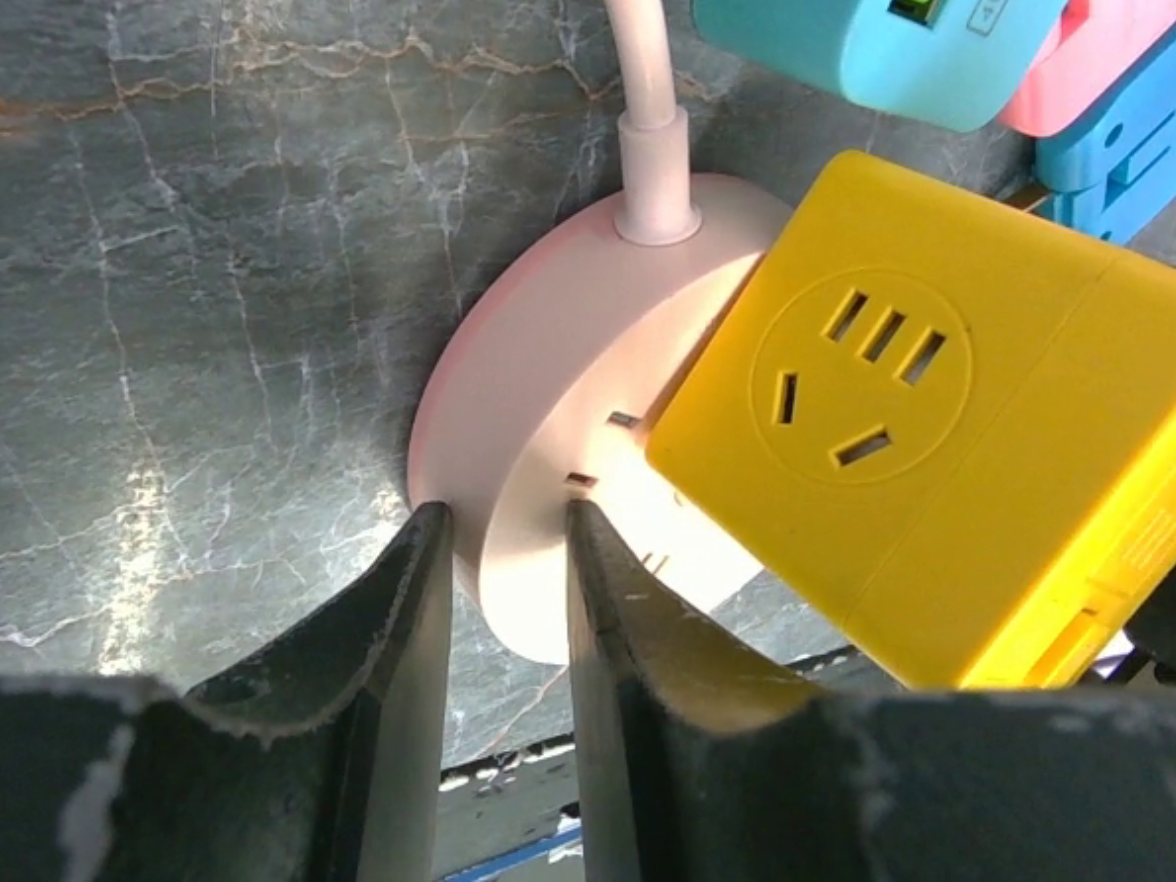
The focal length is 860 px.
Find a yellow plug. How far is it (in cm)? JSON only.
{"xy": [977, 412], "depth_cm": 10.6}
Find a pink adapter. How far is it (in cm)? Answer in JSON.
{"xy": [1099, 12], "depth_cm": 16.4}
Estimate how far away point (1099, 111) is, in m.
0.190
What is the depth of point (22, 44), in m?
0.092
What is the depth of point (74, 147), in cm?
10.1
